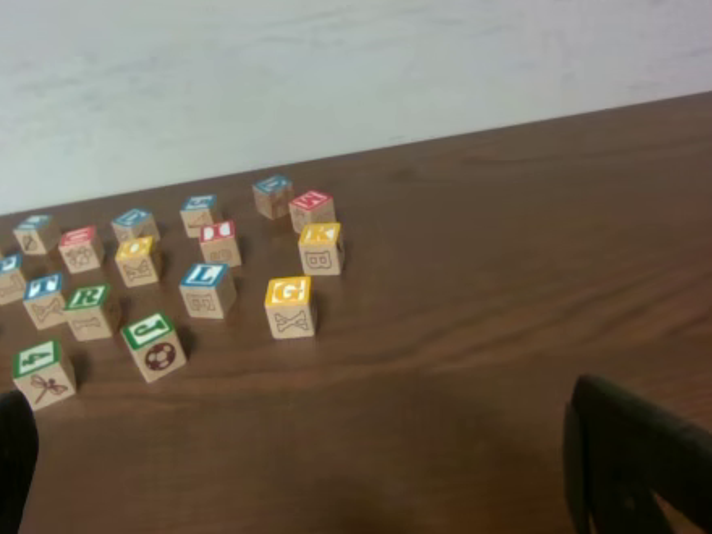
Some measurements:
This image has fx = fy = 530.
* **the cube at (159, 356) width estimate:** 3.0 cm
